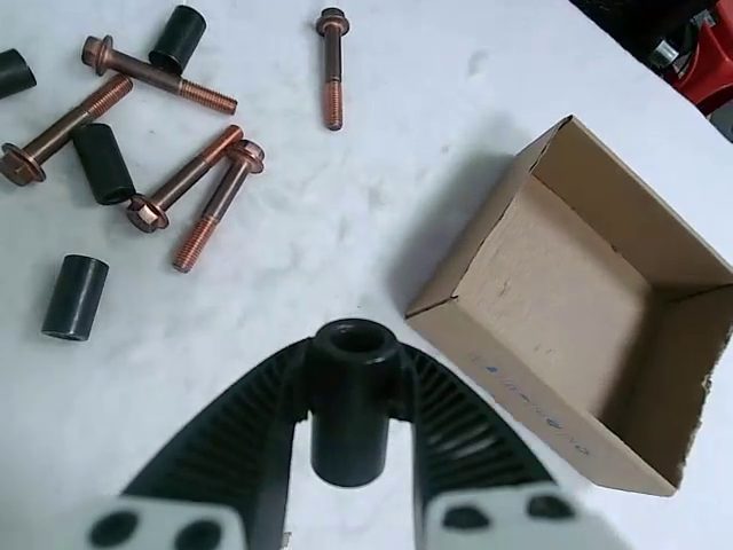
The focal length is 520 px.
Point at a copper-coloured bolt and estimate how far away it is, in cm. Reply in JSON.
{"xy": [100, 56], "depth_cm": 24.5}
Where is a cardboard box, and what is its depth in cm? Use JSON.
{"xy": [578, 300], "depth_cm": 32.3}
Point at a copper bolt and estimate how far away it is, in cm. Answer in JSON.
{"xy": [245, 154], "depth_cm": 25.9}
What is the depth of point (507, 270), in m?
0.309
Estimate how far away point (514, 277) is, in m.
0.310
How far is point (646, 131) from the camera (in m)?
0.397
